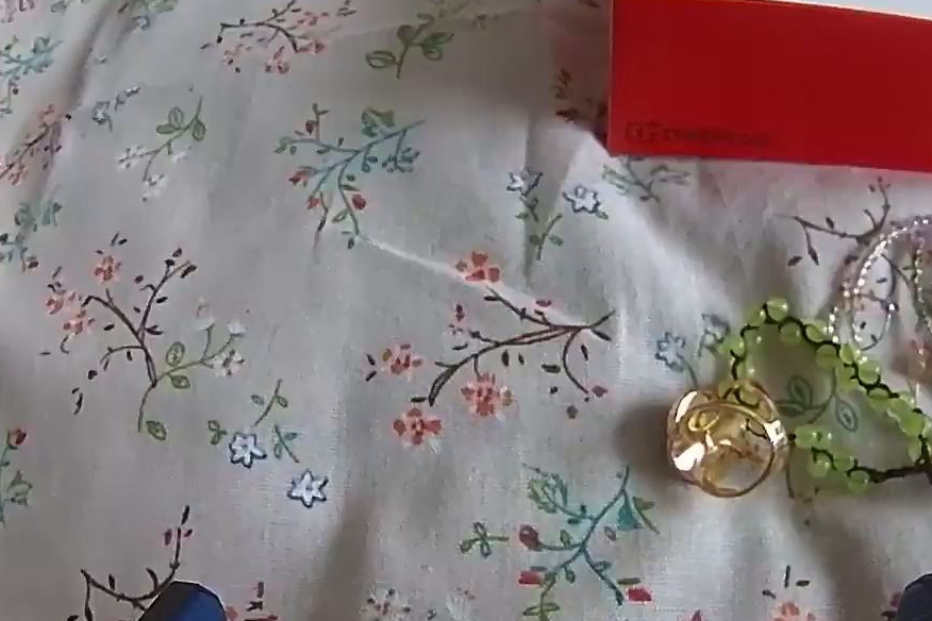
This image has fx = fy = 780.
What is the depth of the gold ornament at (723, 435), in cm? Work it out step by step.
True span ≈ 2.6 cm
Opposite edges: (709, 390), (743, 494)
Span in pixels = √((743 - 709)² + (494 - 390)²) = 109 px
Depth = focal length × true span / span in pixels = 780 × 2.6 / 109 = 18.6 cm
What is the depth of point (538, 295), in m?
0.197
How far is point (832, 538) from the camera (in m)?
0.169
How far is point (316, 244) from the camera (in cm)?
20.7
